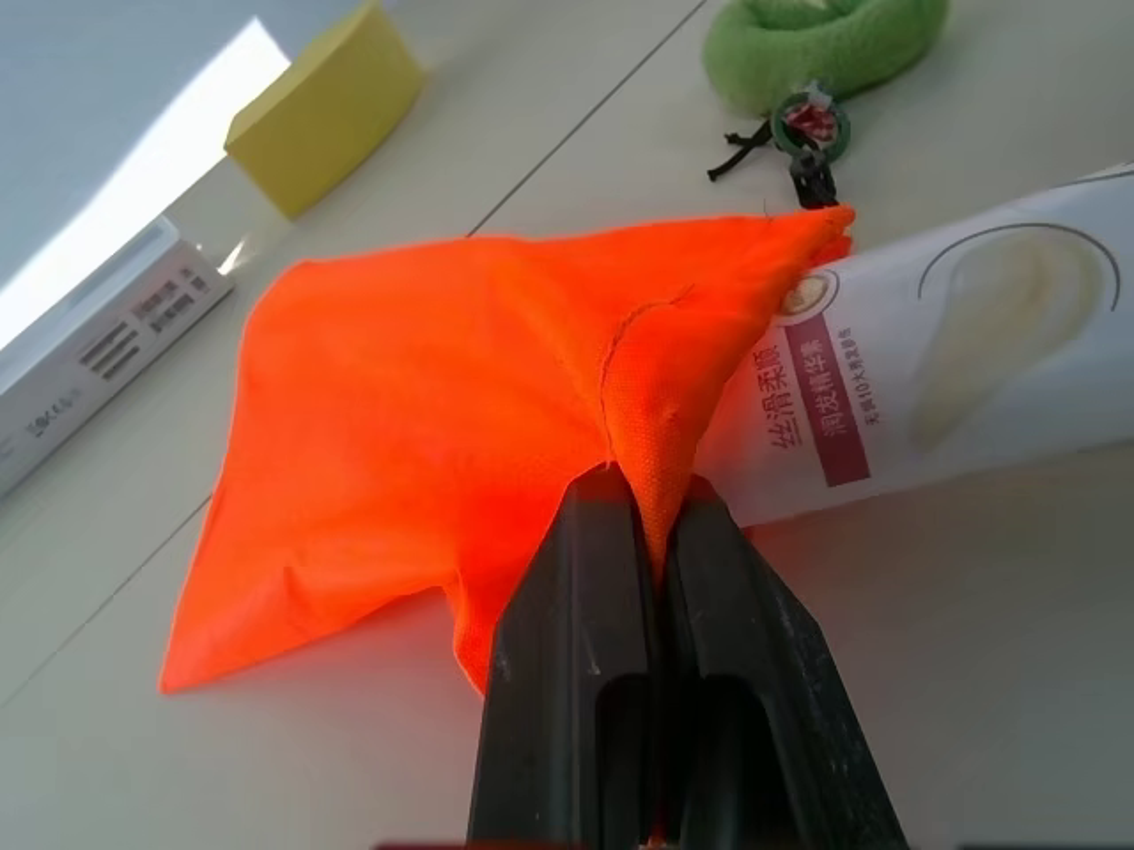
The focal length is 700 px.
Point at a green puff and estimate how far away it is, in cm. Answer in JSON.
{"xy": [766, 45], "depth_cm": 21.2}
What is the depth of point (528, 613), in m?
0.068
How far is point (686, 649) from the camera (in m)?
0.065
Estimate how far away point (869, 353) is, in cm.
10.9
